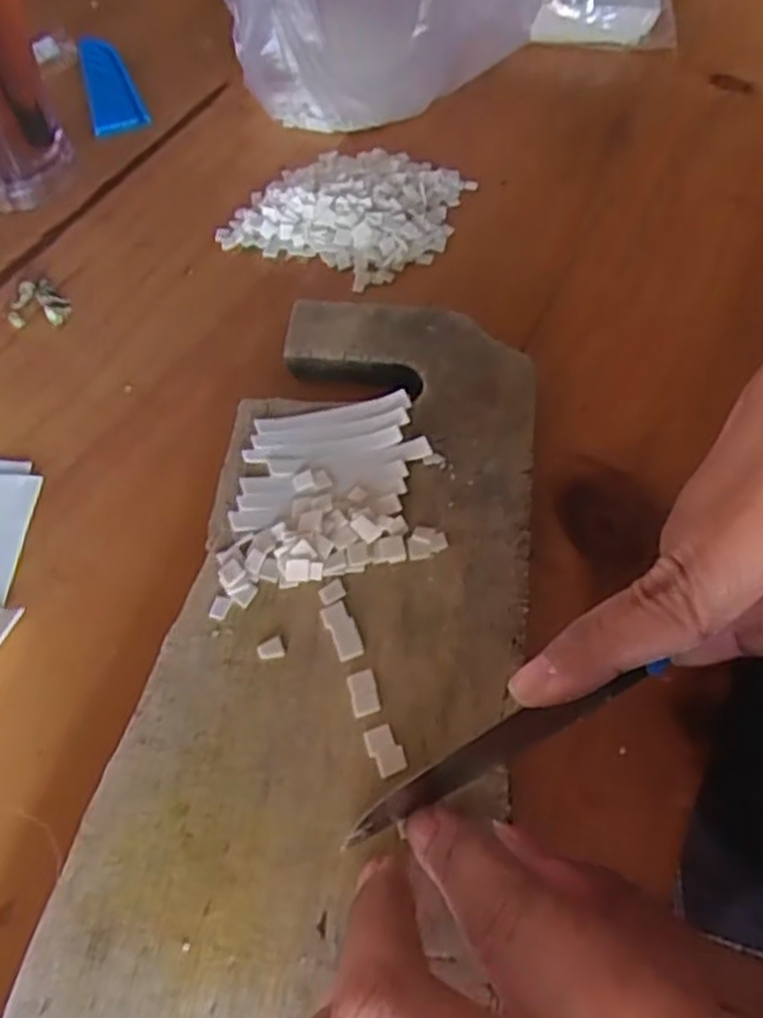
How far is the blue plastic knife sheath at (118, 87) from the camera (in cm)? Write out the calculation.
Endpoints: (91, 36), (115, 135)
True span: about 5.2 cm
Apparent span = sqrt((115 - 91)^2 + (135 - 36)^2) = 102 px
Focal length: about 800 px
Depth = focal length * true span / apparent span = 800 * 5.2 / 102 = 40.8 cm
